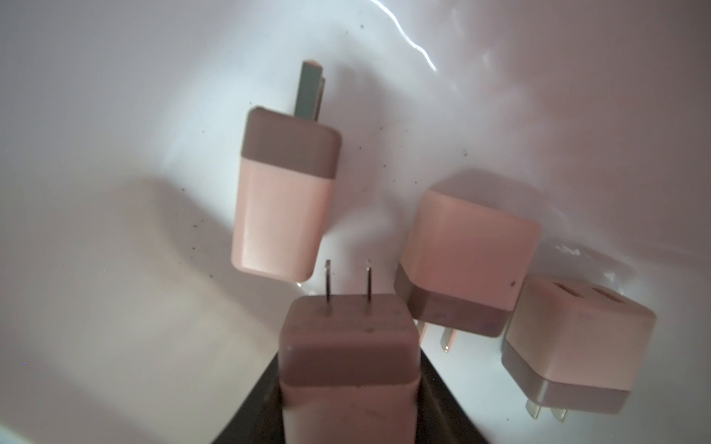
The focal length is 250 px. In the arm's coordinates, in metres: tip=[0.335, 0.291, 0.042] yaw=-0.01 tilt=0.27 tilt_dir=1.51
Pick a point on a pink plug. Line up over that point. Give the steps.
Pink plug: pixel (346, 346)
Where the gripper would land: (351, 360)
Error right in the image ≈ -0.002 m
Error up in the image ≈ 0.022 m
Image right, in the arm's axes = (cos(yaw), sin(yaw)) = (cos(-0.01), sin(-0.01)) = (1.000, -0.010)
Image up, in the arm's axes = (-sin(yaw), cos(yaw)) = (0.010, 1.000)
Move = error right * image right + error up * image up = -0.002 * (1.000, -0.010) + 0.022 * (0.010, 1.000) = (-0.002, 0.022) m
Target = tip + move = (0.335, 0.291) + (-0.002, 0.022) = (0.333, 0.313) m
Length of the move = sqrt((-0.002)^2 + 0.022^2) = 0.022 m
Lined up before moving (within 0.02 m)? 0.022 >= 0.02, so no
